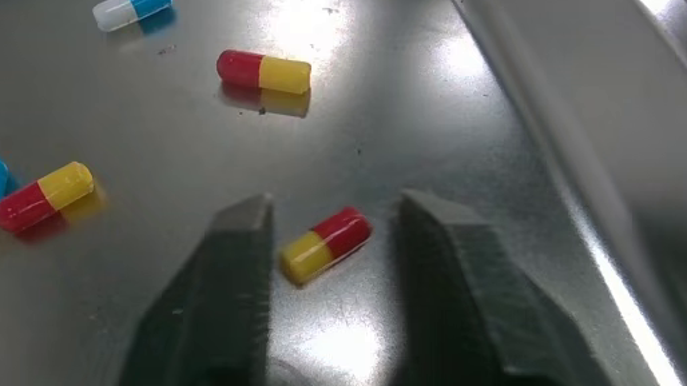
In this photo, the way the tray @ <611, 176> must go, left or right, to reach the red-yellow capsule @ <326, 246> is left.
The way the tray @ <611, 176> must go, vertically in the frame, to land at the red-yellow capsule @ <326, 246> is down.
